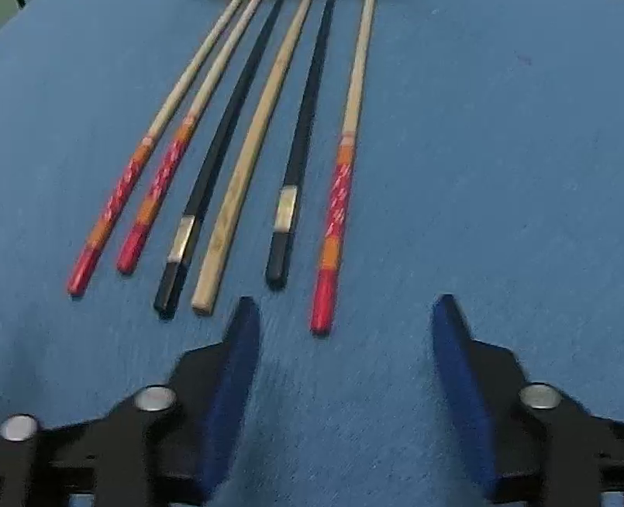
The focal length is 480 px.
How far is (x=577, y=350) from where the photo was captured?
0.13 metres

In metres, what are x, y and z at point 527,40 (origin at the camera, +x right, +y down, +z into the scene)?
(0.121, -0.117, 0.228)

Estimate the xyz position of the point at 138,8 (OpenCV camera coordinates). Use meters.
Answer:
(-0.144, -0.190, 0.328)

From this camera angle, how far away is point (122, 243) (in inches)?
7.46

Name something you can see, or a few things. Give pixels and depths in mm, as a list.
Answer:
- blue cloth (540, 136): 185 mm

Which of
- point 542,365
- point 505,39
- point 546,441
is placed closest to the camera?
point 546,441

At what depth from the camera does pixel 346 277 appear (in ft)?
0.54

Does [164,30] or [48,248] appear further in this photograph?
[164,30]

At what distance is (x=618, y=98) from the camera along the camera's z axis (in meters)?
0.19

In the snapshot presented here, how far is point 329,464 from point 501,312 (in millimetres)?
72

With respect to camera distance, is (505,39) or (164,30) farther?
(164,30)

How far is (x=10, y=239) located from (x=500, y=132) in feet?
0.78

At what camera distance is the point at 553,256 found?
0.15 meters

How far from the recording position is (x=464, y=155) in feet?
0.61

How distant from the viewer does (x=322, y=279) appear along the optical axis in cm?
16.1

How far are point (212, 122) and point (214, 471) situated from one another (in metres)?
0.18

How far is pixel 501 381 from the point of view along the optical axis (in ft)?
0.28

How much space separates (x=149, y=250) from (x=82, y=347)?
48 mm
